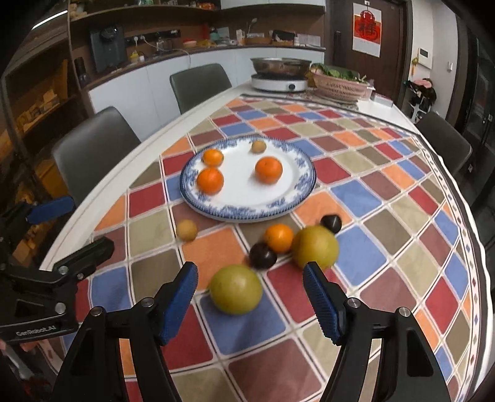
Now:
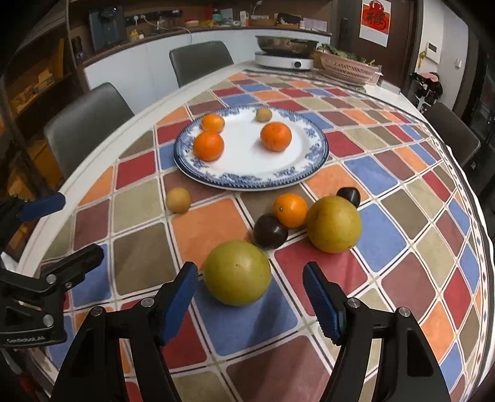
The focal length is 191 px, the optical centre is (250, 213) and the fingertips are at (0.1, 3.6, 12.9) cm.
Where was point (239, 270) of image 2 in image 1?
[237, 286]
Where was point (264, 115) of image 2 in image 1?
[258, 148]
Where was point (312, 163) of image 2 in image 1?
[300, 193]
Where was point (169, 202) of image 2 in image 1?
[179, 230]
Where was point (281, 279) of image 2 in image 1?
[272, 293]
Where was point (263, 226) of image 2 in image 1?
[256, 252]
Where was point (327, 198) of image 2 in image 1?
[307, 228]
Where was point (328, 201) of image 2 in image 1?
[308, 230]
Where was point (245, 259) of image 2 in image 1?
[241, 278]
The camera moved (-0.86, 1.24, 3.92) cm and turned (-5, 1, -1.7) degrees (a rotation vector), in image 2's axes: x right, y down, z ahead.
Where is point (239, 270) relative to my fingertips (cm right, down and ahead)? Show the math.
In image 1: (237, 286)
Lens distortion: small
Corrected for the turn = (237, 286) rotated by (5, -1, 1.7) degrees = (232, 267)
Disparity in x = 232 - 239 = -7 px, too small to triangulate
Estimated depth ≈ 11.4 cm
Right of the camera ≈ -0.7 cm
Down from the camera ≈ 3.6 cm
From the fingertips = (right, down, depth) - fingertips = (-0.7, 3.6, 11.4) - (0.1, 3.6, 12.9) = (-0.8, 0.0, -1.5) cm
If I closed now, would that point be between the fingertips? yes
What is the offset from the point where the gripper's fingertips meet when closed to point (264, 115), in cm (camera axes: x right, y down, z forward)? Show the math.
In image 1: (258, 148)
Lens distortion: too large to triangulate
Estimated depth ≈ 28.1 cm
Right of the camera ≈ 2.2 cm
Down from the camera ≈ -15.9 cm
From the fingertips = (right, down, depth) - fingertips = (2.2, -15.9, 28.1) - (0.1, 3.6, 12.9) = (2.1, -19.5, 15.2) cm
If I closed now, would that point be between the fingertips? no
